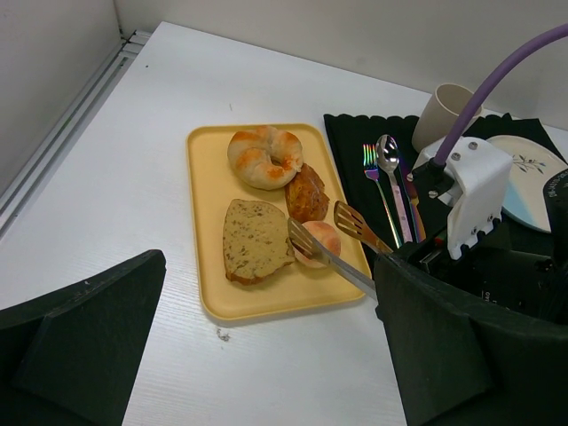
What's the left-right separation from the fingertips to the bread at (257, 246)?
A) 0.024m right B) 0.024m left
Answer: B)
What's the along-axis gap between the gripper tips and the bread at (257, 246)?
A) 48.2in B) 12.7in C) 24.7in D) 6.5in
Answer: D)
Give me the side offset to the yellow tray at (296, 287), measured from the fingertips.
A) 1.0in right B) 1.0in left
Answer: A)
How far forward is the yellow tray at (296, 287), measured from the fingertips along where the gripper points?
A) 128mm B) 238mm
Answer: A)
